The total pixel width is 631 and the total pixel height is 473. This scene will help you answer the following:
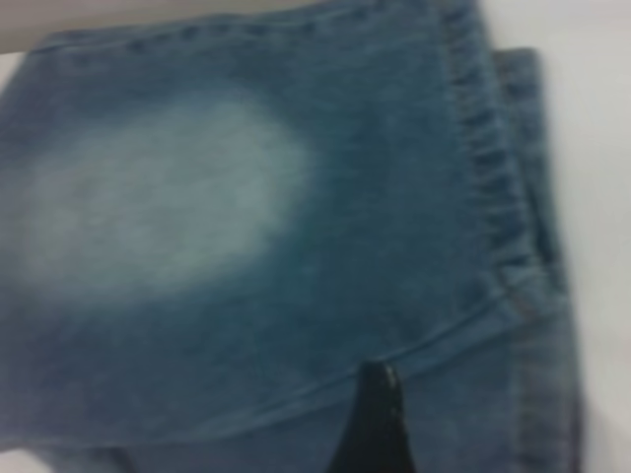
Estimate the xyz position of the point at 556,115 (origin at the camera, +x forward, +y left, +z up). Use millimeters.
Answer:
(290, -118, 60)

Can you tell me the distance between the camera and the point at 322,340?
0.267 m

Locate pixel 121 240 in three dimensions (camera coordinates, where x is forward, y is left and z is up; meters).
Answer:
(0.312, 0.098, 0.000)

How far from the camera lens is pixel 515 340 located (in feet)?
0.841

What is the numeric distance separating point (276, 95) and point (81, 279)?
0.468 feet

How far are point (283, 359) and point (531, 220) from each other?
129mm

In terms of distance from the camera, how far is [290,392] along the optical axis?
259mm

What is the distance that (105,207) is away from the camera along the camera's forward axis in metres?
0.324

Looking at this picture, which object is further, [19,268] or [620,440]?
[19,268]

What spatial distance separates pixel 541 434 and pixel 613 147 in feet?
0.431

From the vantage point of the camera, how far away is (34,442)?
29.6cm

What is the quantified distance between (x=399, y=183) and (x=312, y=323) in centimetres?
8.0

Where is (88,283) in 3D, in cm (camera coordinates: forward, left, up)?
(30.9, 11.4, -2.1)

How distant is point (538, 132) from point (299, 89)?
127 millimetres

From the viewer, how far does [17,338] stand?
318 millimetres

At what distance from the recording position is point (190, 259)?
11.67 inches

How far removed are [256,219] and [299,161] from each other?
0.038 m

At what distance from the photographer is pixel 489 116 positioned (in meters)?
0.293

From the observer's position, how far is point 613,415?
0.800ft
